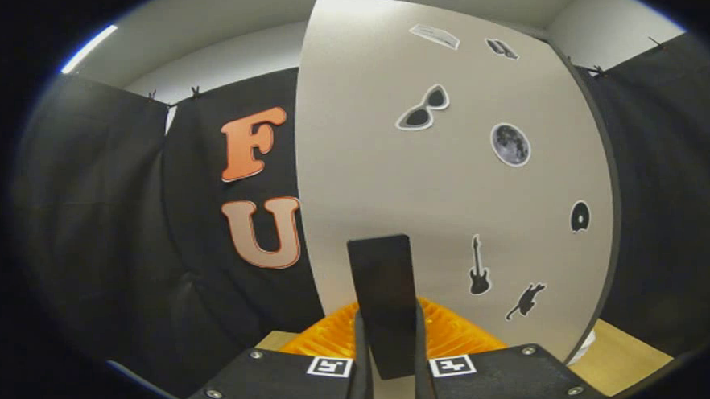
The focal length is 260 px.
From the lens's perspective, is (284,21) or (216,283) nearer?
(216,283)

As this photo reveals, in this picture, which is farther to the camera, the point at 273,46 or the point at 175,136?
the point at 273,46

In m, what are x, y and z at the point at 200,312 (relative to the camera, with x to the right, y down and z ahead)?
(-0.756, 0.592, 0.939)

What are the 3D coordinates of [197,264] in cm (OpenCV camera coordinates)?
(-72.0, 32.0, 95.9)

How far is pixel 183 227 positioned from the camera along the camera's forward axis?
952 millimetres

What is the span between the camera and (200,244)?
0.965 meters

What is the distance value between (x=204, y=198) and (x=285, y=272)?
50.0cm

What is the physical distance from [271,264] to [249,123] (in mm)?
644

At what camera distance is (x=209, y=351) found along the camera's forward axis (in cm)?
89.5

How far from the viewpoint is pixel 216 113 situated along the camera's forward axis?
0.989m

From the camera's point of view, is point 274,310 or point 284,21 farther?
point 284,21

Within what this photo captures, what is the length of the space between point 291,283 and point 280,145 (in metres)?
0.607

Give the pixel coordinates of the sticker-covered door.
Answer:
(436,187)

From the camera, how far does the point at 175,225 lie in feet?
3.090

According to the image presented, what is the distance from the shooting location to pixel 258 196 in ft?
3.065

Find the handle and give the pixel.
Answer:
(382, 292)

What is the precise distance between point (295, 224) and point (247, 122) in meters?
0.517

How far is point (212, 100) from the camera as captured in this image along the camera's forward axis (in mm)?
1005

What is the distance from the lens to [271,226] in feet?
3.057
